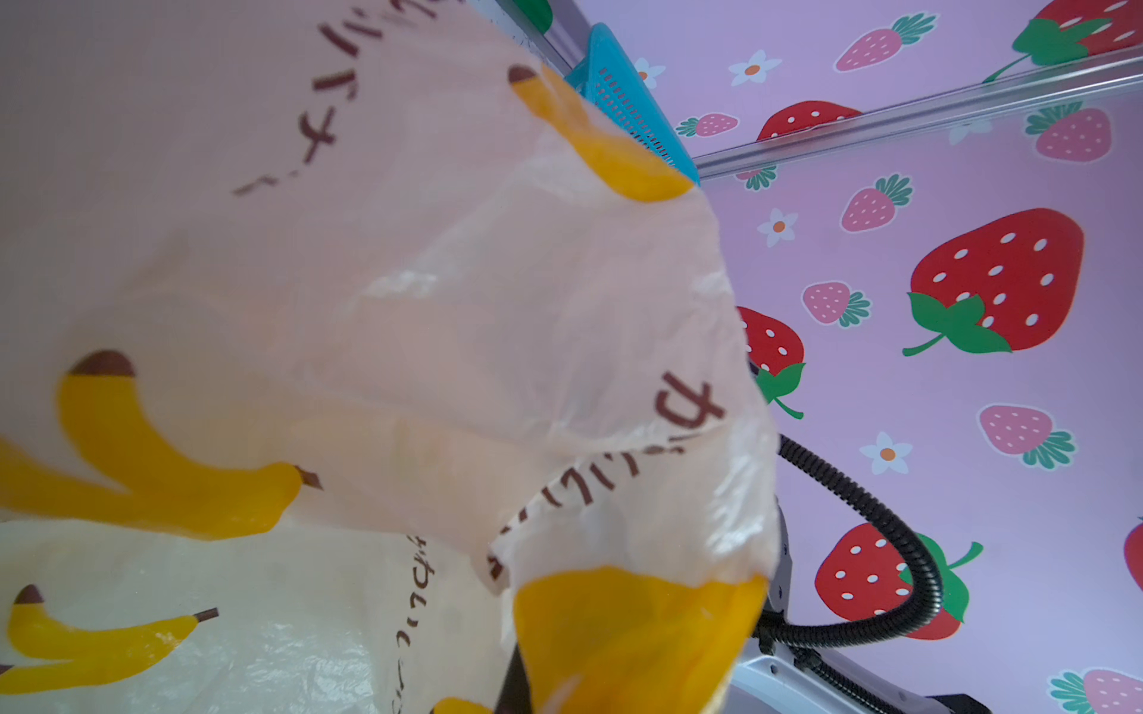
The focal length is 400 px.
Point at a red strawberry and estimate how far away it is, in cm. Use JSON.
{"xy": [994, 284], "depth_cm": 56.7}
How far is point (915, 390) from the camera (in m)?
0.615
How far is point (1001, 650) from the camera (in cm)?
56.5
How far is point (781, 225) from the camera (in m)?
0.717
